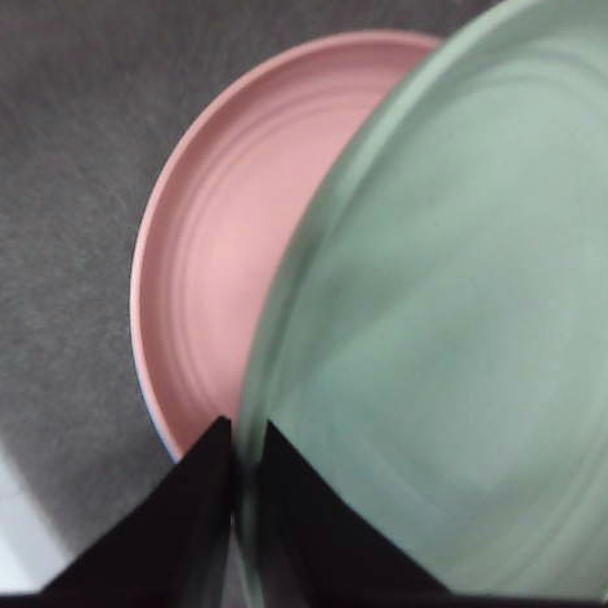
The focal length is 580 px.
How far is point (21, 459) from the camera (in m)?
0.221
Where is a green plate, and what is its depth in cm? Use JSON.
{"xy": [461, 339], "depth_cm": 15.8}
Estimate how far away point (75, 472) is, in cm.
22.5
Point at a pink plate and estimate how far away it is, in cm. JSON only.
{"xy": [229, 236], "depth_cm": 23.1}
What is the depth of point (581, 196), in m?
0.161
